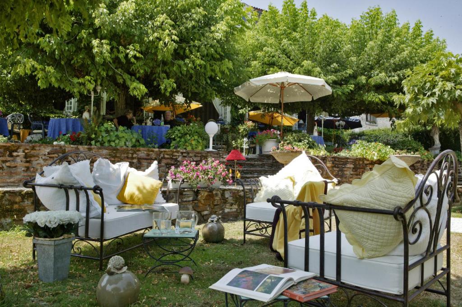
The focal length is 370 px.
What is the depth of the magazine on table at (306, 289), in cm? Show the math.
Edge pixels: (282, 294), (337, 287)
Physical size ~ 30.1 cm
Size in the image = sqrt((337 - 282)**2 + (294 - 287)**2) = 55 px
Depth = focal length * physical size / size in the image = 370 * 30.1 / 55 = 202.5 cm
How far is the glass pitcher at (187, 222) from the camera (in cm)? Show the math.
Edge pixels: (186, 210), (186, 233)
Physical size ~ 23.8 cm
Size in the image = 233 - 210 = 23 px
Depth = focal length * physical size / size in the image = 370 * 23.8 / 23 = 382.9 cm
